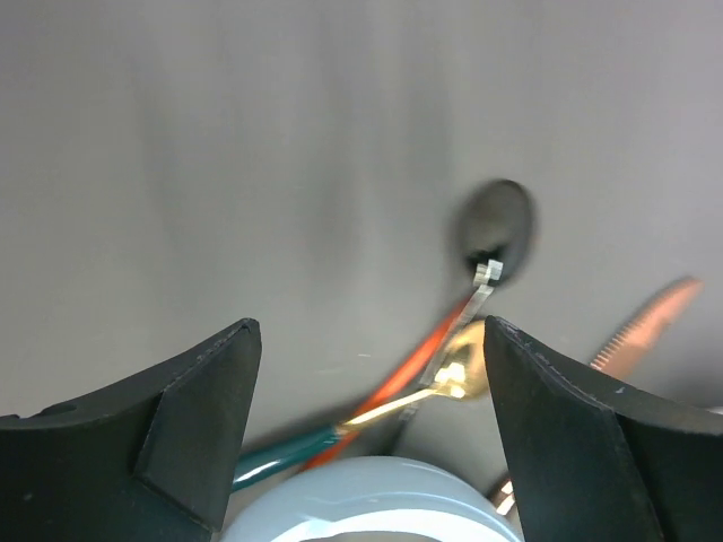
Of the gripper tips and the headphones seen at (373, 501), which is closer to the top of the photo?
the gripper tips
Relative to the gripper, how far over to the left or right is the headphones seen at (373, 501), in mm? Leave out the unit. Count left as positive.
-2
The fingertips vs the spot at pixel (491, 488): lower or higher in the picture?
higher
